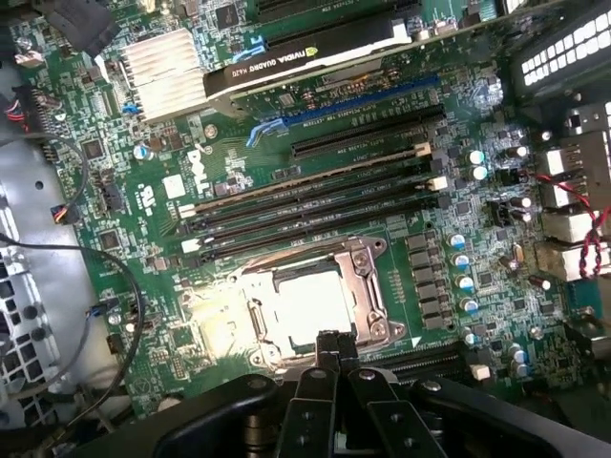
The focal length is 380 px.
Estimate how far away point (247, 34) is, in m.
0.223
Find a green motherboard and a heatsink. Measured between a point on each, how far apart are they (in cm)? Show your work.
Green motherboard: pixel (173, 204), depth ≈ 24.1 cm
Heatsink: pixel (164, 73), depth ≈ 22.1 cm
Difference in the image plane ≈ 7.6 cm
Depth difference = 24.1 − 22.1 = 2.0 cm
Straight-line distance = √(difference in the image plane² + depth difference²) = √(7.6² + 2.0²) = 7.9 cm
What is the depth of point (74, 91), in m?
0.236
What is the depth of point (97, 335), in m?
0.273
